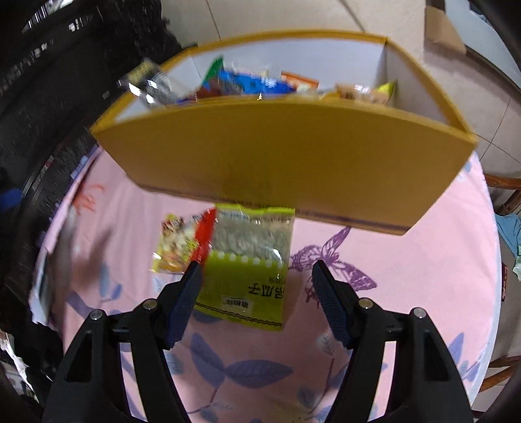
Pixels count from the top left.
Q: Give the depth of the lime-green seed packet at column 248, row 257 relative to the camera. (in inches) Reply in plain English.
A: In camera coordinates, the lime-green seed packet at column 248, row 257 has a depth of 6.2 in.
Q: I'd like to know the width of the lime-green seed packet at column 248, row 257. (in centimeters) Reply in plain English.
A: To grasp the lime-green seed packet at column 248, row 257, the gripper must open about 6.6 cm.
